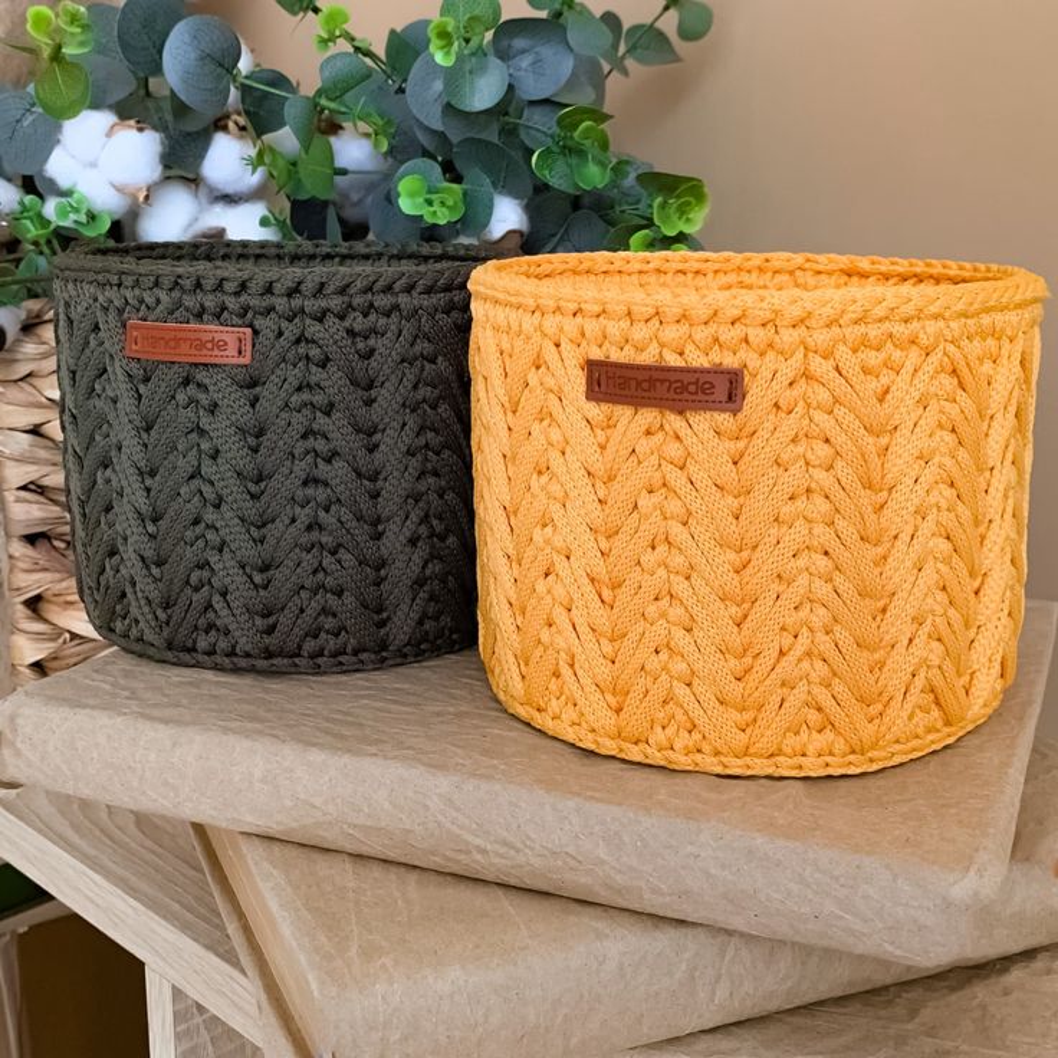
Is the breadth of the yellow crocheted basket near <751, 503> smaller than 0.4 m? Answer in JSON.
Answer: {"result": true}
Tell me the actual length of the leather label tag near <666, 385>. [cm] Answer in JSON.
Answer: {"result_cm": 4.9}
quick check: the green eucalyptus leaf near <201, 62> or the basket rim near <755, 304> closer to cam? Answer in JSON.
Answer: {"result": "basket rim"}
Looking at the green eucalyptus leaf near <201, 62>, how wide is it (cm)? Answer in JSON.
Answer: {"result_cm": 4.0}
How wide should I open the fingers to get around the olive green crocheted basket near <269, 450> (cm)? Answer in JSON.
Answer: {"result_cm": 17.0}
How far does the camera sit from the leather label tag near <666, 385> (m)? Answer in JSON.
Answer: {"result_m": 0.629}
